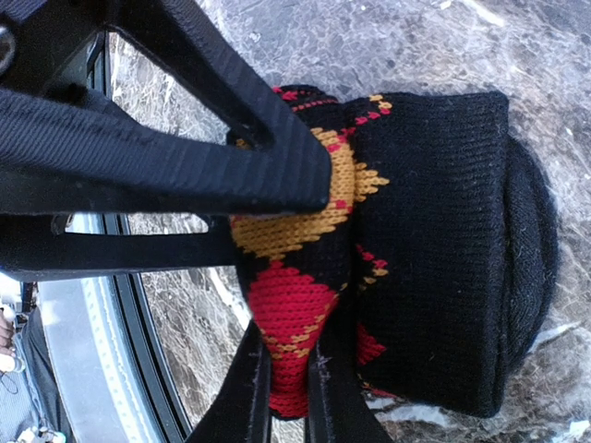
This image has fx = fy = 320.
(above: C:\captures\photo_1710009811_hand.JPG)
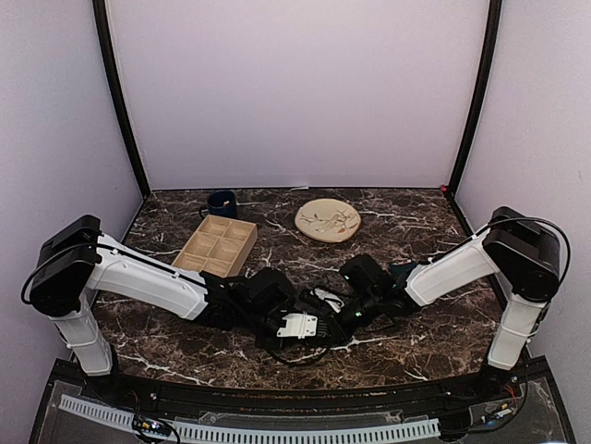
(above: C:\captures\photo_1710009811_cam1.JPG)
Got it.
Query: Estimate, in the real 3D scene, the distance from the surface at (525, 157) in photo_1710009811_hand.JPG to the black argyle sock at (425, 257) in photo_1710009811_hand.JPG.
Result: Roughly 3.7cm.
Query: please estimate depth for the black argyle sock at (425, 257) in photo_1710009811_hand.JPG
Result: Its depth is about 6.4cm.
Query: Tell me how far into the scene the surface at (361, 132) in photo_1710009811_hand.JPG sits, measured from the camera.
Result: It's about 7.3cm away.
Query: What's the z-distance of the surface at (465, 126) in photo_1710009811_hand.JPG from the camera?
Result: About 6.0cm.
